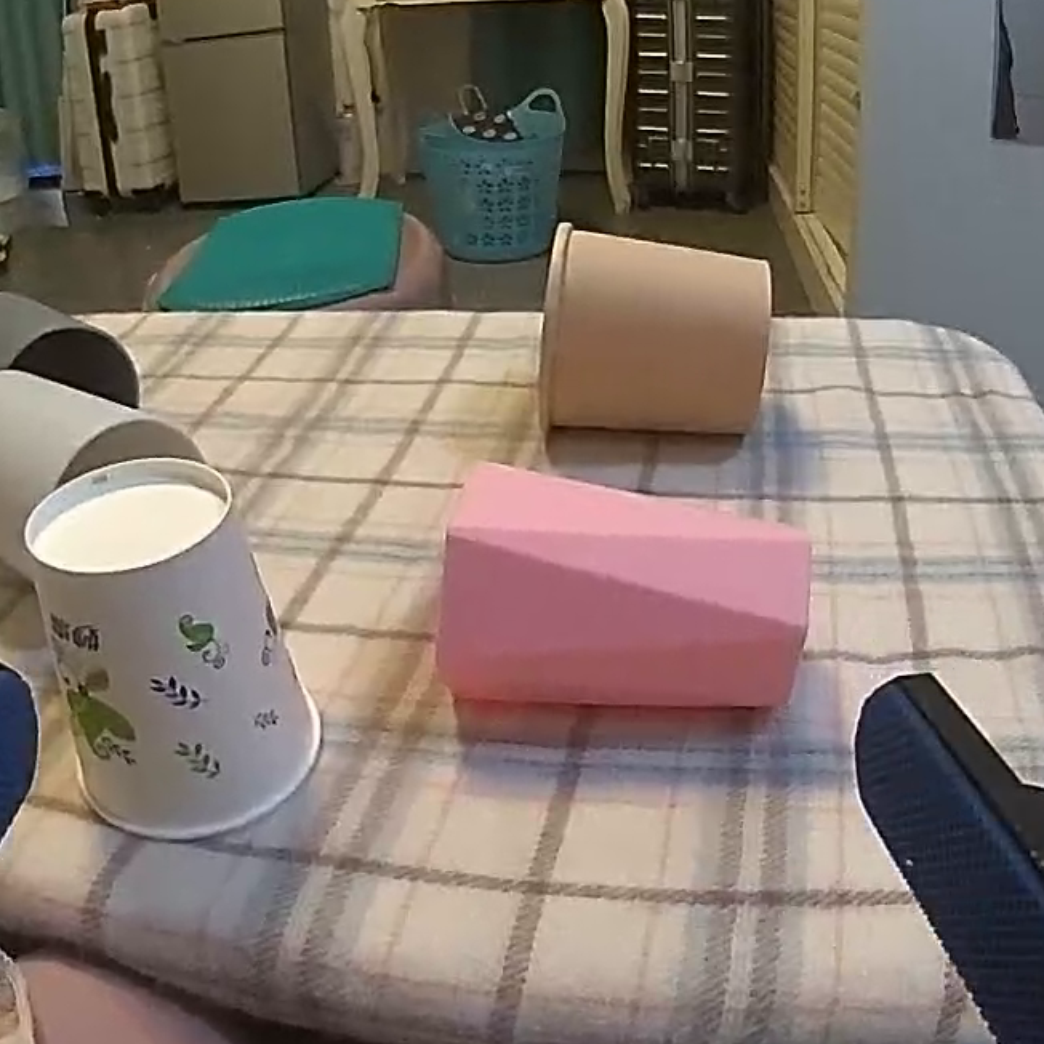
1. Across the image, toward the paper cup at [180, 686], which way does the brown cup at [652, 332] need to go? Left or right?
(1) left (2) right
(1) left
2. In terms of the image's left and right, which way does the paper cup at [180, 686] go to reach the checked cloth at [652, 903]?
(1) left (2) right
(2) right
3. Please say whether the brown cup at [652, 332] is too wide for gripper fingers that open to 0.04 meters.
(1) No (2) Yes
(2) Yes
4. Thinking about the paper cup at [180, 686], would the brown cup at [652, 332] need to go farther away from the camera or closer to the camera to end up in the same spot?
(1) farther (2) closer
(2) closer
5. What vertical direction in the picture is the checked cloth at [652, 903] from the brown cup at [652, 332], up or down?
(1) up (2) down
(2) down
